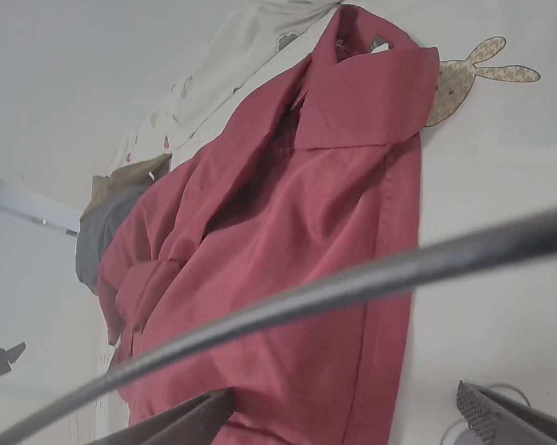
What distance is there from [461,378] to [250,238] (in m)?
0.13

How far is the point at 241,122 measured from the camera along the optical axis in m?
0.22

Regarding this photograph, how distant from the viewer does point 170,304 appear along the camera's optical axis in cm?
15.6

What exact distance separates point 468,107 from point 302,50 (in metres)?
0.28

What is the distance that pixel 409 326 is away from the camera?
0.09 metres

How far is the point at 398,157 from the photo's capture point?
0.12m

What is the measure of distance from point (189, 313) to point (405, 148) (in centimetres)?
15.4

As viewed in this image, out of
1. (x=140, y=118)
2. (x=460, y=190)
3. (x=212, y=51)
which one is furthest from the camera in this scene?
(x=140, y=118)

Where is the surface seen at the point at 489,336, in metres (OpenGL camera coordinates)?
(0.072, -0.038, -0.061)

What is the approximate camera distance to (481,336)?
63mm

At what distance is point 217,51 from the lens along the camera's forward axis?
0.47 metres

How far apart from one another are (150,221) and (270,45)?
334 mm

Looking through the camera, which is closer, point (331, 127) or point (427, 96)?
point (427, 96)

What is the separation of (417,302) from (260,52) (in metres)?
0.47

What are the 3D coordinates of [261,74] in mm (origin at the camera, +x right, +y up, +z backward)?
(-38, 244, -404)

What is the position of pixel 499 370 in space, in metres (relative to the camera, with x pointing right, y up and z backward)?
(0.073, -0.049, -0.054)

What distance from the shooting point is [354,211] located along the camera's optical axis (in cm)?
11.9

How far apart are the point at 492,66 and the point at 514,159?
2.75 inches

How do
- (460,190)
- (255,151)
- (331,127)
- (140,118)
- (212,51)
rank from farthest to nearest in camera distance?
(140,118) > (212,51) > (255,151) > (331,127) > (460,190)

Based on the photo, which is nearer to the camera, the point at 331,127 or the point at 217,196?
the point at 331,127

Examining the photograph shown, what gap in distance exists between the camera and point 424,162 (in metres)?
0.11

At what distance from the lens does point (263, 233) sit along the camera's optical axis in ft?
0.45
